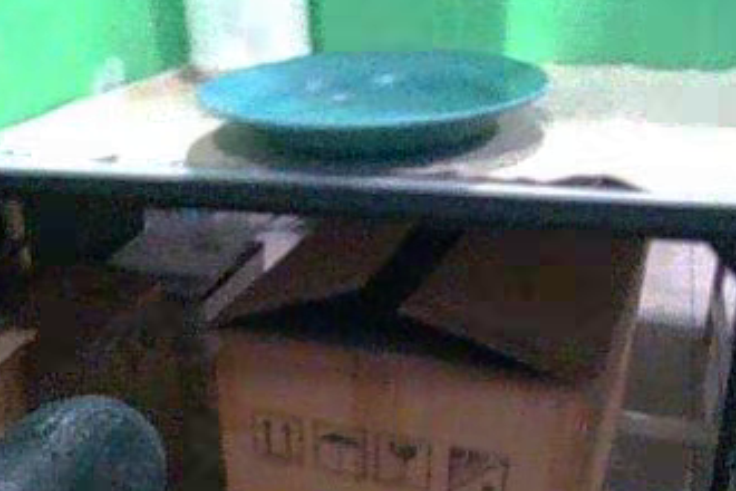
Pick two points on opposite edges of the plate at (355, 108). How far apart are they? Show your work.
Real size ~ 19.6 cm
Endpoints: (204, 108), (523, 108)
Apparent size = 523 - 204 = 319 px
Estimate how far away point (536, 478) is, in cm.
72.5
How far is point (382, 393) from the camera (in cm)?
74.1
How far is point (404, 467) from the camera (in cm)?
76.6
